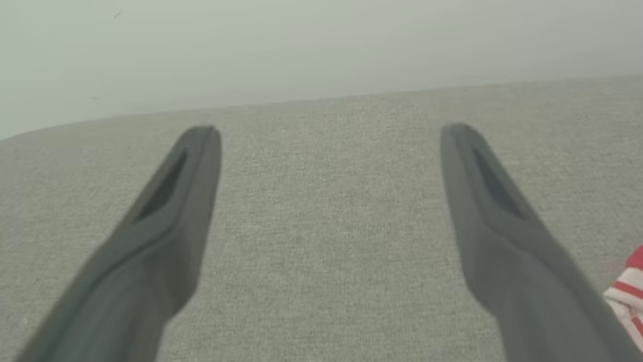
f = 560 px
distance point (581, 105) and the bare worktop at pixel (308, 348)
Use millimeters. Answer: About 294 millimeters apart.
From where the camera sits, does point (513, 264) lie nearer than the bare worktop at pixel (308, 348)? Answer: Yes.
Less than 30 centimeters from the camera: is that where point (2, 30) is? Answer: No.
